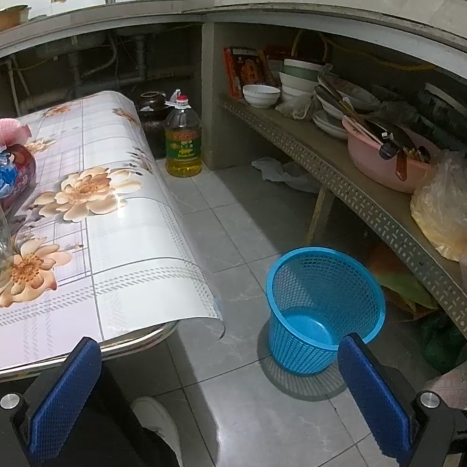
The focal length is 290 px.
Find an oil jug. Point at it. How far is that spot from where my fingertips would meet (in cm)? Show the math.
Where the fingertips would meet: at (219, 339), depth ≈ 12.9 cm
Oil jug: at (183, 137), depth ≈ 111.9 cm
Ahead = object depth - fingertip depth = 111.9 - 12.9 = 99.0 cm
Right of the fingertips ≈ -13.4 cm
Down from the fingertips ≈ -53.4 cm
Total distance = √(ahead² + right² + down²) = √(99.0² + (-13.4)² + (-53.4)²) = 113.3 cm
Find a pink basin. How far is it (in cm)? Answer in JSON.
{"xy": [387, 158], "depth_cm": 41.7}
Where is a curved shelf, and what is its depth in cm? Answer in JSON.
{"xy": [387, 211], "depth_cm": 49.4}
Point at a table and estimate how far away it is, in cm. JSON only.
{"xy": [135, 249], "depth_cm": 24.4}
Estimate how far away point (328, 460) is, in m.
0.499
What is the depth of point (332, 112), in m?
0.685
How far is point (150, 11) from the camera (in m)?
0.855
